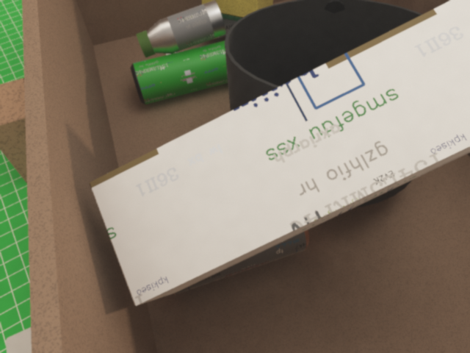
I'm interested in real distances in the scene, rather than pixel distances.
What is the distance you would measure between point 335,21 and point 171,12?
287 mm

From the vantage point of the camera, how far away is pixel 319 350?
33.8cm

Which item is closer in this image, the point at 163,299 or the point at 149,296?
the point at 149,296

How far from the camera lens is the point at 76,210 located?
0.709ft

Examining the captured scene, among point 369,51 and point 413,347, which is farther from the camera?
point 413,347

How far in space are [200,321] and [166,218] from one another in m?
0.178

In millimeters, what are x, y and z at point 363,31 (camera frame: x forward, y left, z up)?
(434, -139, 156)

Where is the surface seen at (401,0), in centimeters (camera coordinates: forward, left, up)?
(48.6, -20.1, 21.3)

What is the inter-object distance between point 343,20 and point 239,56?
0.127 m

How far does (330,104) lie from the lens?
0.212m

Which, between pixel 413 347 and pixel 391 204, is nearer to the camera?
pixel 413 347

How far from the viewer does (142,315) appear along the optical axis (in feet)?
1.061

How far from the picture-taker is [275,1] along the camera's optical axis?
662 mm

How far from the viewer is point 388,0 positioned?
1.668 feet

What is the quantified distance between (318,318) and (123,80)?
1.331 ft

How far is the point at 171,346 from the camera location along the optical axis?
346 millimetres

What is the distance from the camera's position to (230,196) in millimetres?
211
